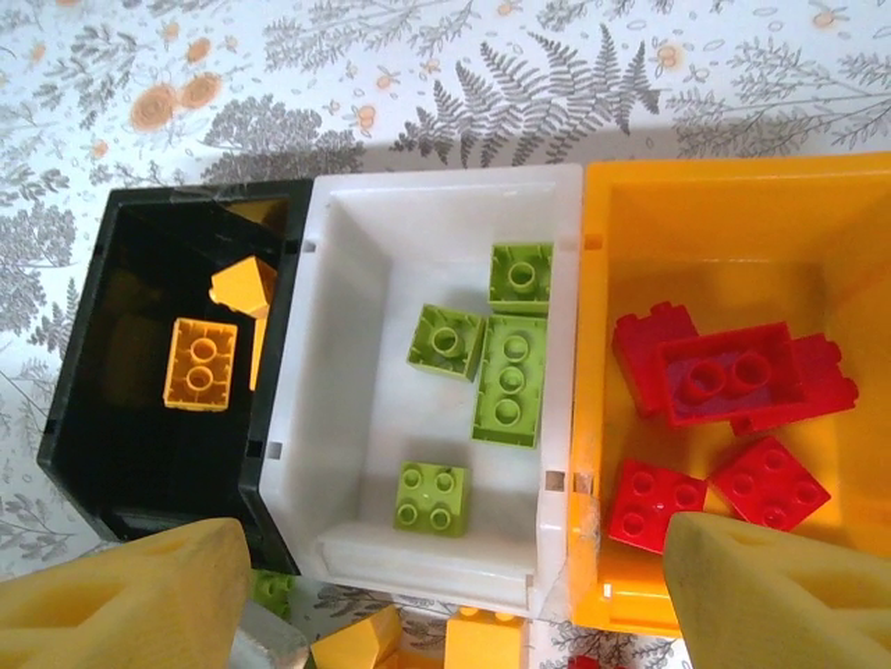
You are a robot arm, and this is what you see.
> If a wiper moved leftward across the whole photo, which would it pass later, the green lego at (x=432, y=498) or the red lego at (x=650, y=494)?
A: the green lego B: the red lego
A
> Reading the objects left to right like words in a sentence, does the green brick at (x=447, y=344) come before or after the red lego at (x=650, y=494)?
A: after B: before
B
